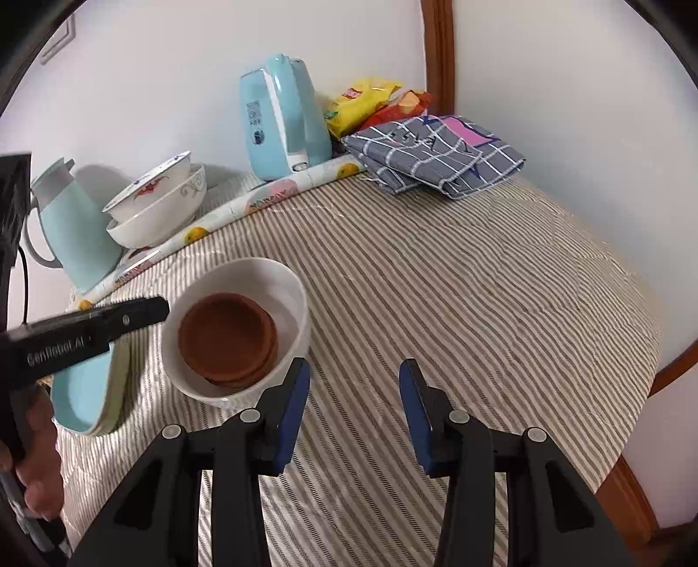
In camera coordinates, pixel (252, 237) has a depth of 32.3 centimeters.
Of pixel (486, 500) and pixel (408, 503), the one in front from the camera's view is pixel (486, 500).
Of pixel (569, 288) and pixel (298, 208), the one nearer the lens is pixel (569, 288).
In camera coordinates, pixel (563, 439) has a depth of 14.4 centimeters.
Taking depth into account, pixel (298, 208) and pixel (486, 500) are 37.0 centimeters apart.
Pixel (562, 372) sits 17.9 centimeters from the camera.
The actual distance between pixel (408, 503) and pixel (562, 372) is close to 17.1 centimeters.
